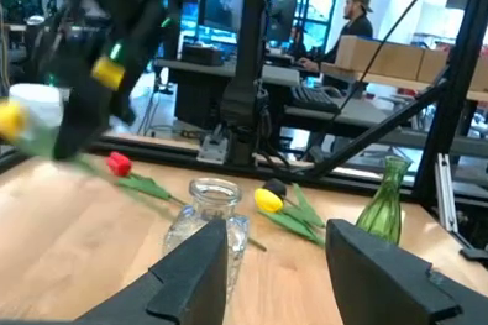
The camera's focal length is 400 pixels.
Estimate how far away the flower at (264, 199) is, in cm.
61.3
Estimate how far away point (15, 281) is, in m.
0.39
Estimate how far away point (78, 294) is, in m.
0.38
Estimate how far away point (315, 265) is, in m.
0.50
